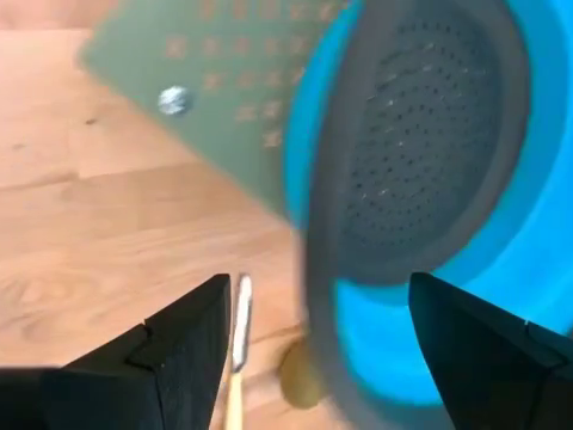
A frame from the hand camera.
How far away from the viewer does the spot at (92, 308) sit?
300 mm
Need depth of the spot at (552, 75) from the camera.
176 mm
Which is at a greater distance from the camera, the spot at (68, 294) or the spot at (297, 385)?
The spot at (297, 385)
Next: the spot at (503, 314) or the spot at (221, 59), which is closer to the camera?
The spot at (503, 314)
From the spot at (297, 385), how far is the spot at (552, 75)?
331 mm
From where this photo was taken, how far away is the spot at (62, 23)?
232 mm
